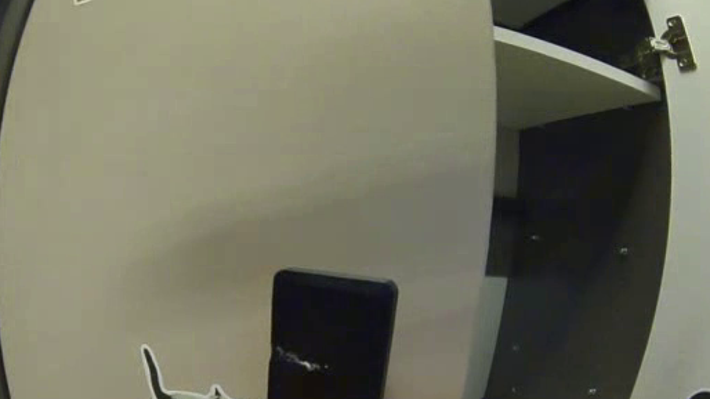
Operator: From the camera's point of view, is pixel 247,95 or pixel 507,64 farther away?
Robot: Pixel 507,64.
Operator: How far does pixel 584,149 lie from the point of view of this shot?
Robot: 0.206 m.
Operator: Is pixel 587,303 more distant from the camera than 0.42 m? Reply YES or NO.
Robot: NO.
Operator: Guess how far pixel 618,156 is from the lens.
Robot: 0.180 m.
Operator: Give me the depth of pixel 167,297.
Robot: 0.120 m.
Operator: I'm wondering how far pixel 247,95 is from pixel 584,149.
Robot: 0.169 m.
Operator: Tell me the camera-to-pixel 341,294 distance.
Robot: 0.095 m.
